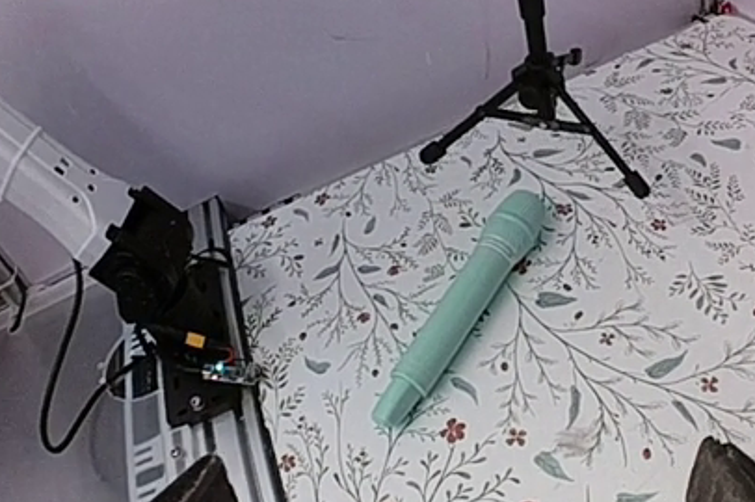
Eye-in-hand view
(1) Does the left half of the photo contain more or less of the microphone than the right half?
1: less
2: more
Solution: 1
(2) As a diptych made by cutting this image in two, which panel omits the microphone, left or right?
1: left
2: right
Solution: 1
